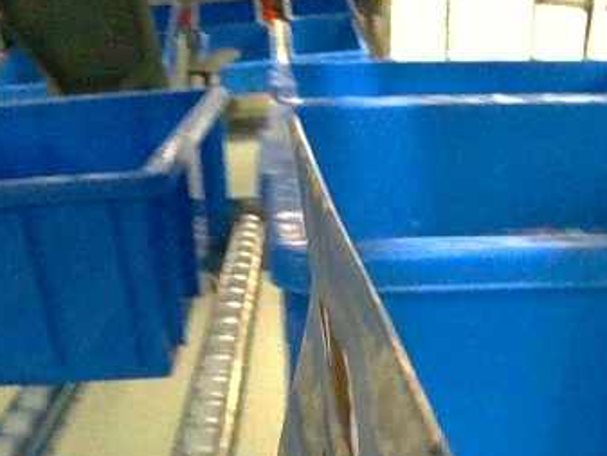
**Measure how far the point at 489,357 and the point at 478,307 are from each other. Use mm.**
23mm

**Can you tell if the point at 199,399 is closer to the camera than the point at 489,357?**
nope

**depth check: the point at 8,283 beyond the point at 494,312?**
yep

**What depth does the camera see the point at 559,229 at in mm?**
621mm

**Tell me the distance from the viewpoint to the point at 503,368. Use mm.**
276mm

**how far between the point at 559,229 and the point at 8,283
Use mm.**
447mm

